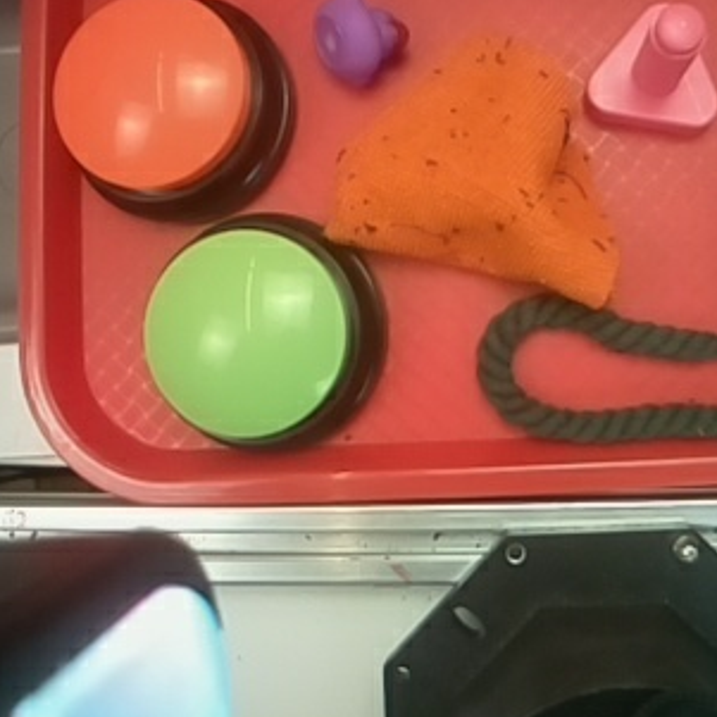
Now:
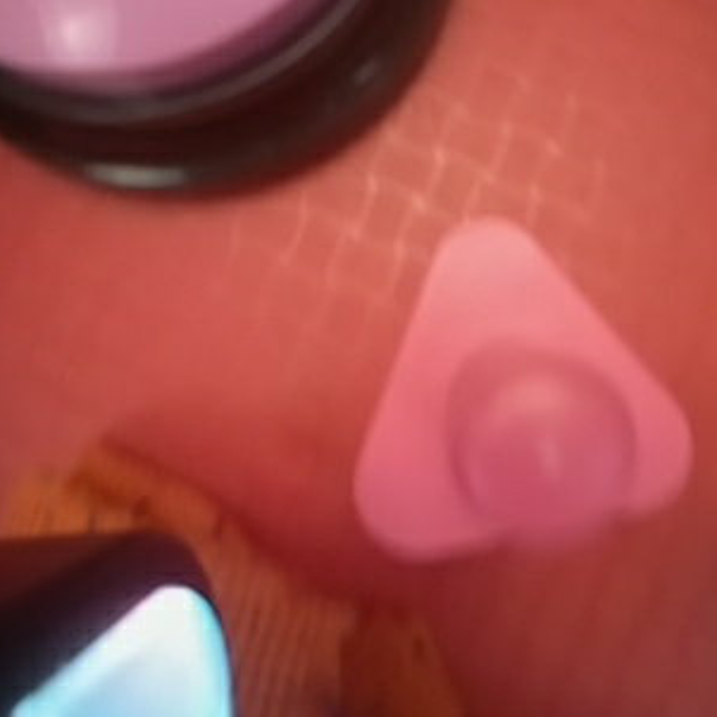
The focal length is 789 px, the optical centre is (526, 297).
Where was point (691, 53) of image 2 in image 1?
out of view
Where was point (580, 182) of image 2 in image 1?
[708, 15]
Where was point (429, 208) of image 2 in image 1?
[645, 3]
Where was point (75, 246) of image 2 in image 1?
out of view
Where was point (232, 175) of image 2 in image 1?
out of view
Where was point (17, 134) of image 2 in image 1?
out of view
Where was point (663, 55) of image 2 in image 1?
out of view
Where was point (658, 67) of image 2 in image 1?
out of view
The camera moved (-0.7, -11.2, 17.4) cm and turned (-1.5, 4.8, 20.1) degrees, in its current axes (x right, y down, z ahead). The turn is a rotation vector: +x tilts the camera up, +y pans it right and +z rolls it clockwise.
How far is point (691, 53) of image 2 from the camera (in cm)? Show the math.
Same point in image 1: out of view, so can't triangulate
Estimated depth ≈ 13.4 cm
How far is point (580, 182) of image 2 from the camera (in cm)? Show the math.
Same point in image 1: (708, 15)
Lens distortion: small
Without the rotation = (708, 15) rotated by (1.5, -4.8, -20.1) degrees = (532, -39)
Disparity in y = -39 - 182 = -221 px
Pixels from centre = -39 - 297 = -336 px
Depth = (focal length · move down - pixels from centre · move ahead) / disparity = (789 · (-11.2) - (-336) · 17.4) / (-221) = (-8836.8 - (-5846.4)) / (-221) = -2990.4 / (-221) = 13.5 cm
